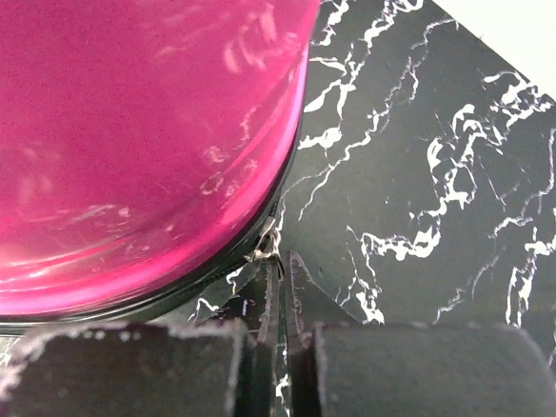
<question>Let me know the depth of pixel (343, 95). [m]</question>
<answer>Approx. 0.294 metres</answer>
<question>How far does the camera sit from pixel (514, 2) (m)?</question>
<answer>Approx. 0.304 metres</answer>
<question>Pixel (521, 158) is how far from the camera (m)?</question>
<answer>Approx. 0.316 metres</answer>
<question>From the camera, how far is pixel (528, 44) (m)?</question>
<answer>Approx. 0.323 metres</answer>
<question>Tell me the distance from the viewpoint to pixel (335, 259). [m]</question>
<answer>Approx. 0.258 metres</answer>
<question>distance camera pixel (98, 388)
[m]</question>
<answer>Approx. 0.031 metres</answer>
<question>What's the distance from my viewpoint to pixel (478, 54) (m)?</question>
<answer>Approx. 0.337 metres</answer>
